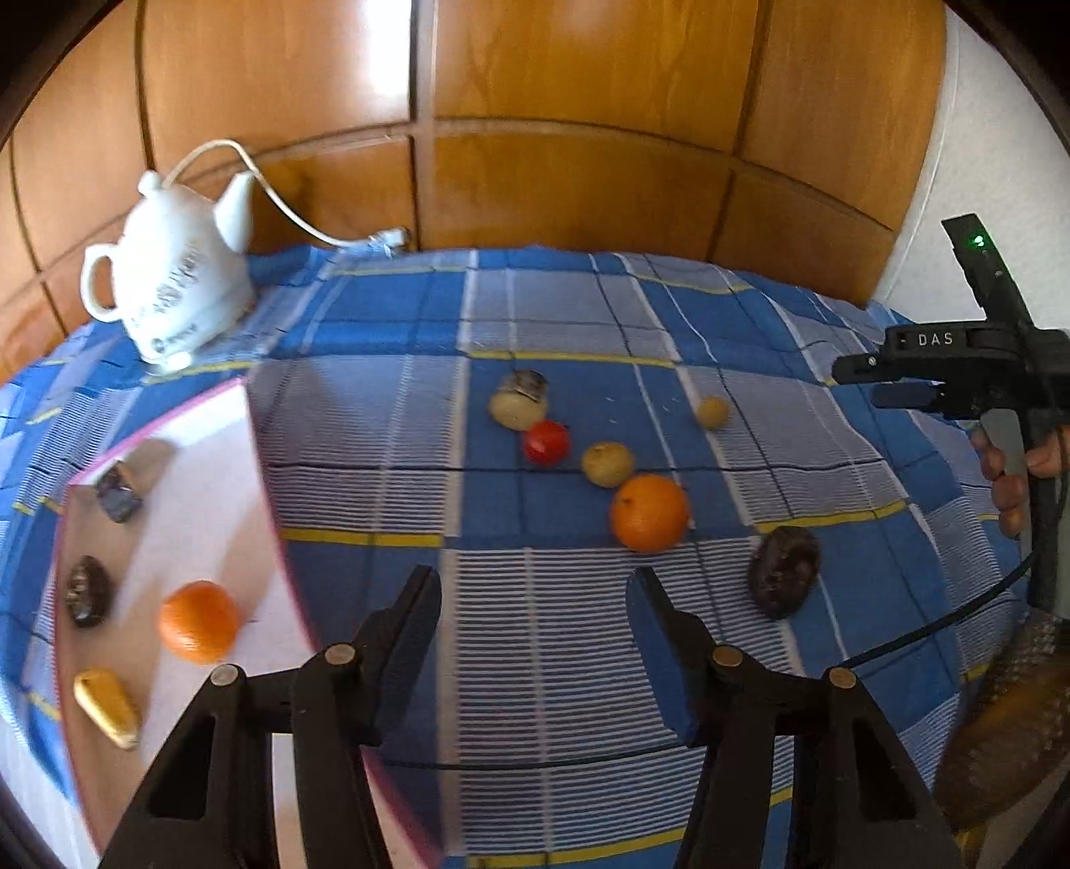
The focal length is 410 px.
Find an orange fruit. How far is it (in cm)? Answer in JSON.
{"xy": [648, 511], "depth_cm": 18.4}
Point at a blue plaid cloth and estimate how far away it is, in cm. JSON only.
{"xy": [533, 743], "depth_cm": 14.0}
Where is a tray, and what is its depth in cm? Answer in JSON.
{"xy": [206, 520], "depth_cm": 18.5}
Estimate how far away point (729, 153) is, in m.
0.355
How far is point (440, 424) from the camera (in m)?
0.251
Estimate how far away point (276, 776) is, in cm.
11.1
